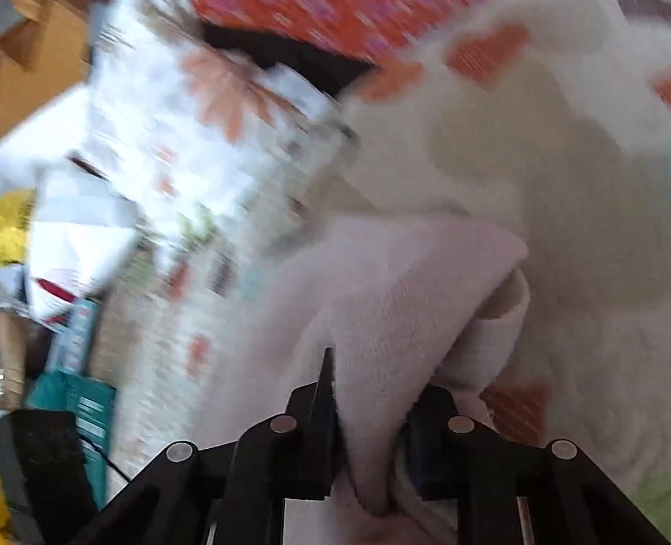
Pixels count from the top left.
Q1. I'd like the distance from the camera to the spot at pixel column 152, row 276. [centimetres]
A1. Close to 70.8 centimetres.

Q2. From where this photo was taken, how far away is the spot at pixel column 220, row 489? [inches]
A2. I'd say 2.7 inches.

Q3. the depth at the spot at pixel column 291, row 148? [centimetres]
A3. It's about 40.1 centimetres away.

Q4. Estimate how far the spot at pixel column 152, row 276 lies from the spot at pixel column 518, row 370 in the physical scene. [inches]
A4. I'd say 30.1 inches.

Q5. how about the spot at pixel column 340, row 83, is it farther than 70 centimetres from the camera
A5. no

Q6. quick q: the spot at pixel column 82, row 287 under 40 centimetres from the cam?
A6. no

